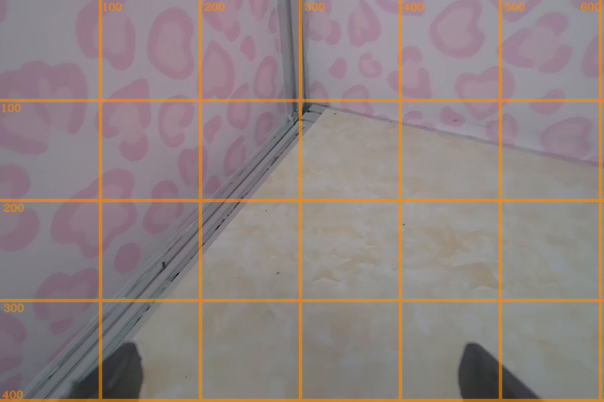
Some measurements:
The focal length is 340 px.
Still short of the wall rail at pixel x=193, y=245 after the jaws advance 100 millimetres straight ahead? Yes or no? yes
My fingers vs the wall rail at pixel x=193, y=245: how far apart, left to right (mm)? 122 millimetres left
